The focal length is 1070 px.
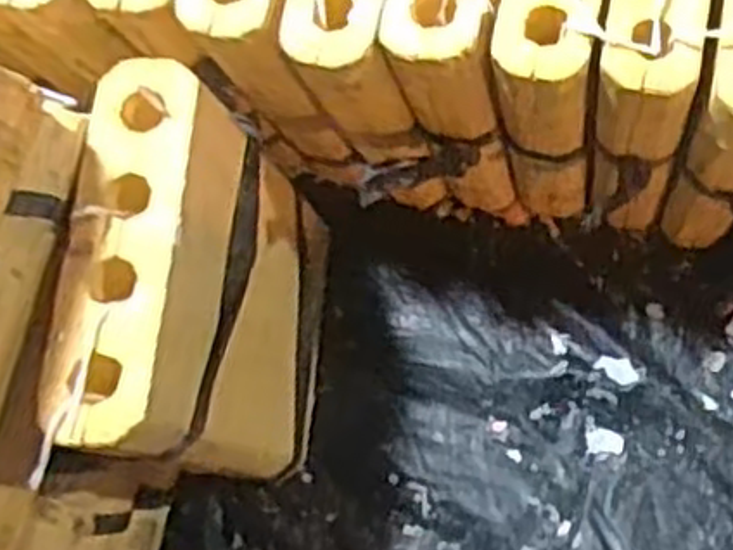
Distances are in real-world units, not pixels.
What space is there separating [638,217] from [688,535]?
0.19m

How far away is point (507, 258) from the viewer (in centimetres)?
63.9

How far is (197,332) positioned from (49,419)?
0.222ft

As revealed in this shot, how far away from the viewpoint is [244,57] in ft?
1.68

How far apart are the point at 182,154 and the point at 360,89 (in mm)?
82

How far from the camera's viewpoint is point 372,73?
0.49 m

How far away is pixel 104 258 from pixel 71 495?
0.427ft

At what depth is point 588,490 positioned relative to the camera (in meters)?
0.60

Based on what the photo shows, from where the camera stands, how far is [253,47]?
1.647 feet

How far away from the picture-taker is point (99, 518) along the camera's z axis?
55.9cm

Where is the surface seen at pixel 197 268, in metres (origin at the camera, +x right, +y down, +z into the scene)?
(-0.067, -0.004, 0.486)

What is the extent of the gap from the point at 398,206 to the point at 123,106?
210 millimetres

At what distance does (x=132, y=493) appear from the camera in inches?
22.89

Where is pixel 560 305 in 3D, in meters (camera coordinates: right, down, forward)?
(0.116, 0.018, 0.627)

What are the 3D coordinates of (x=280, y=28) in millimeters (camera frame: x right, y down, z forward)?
(-34, -107, 479)

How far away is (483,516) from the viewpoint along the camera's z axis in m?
0.60

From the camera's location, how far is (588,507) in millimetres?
594
